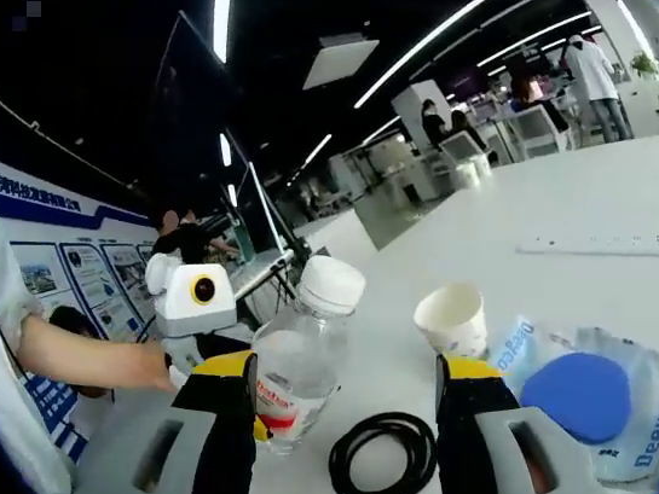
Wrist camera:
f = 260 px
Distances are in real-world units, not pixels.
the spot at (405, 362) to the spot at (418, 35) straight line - 455 cm
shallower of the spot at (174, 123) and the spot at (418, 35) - the spot at (174, 123)
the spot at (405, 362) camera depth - 29 cm
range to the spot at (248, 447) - 7 cm
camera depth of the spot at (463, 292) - 23 cm
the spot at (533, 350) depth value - 17 cm
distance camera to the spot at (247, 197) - 74 cm
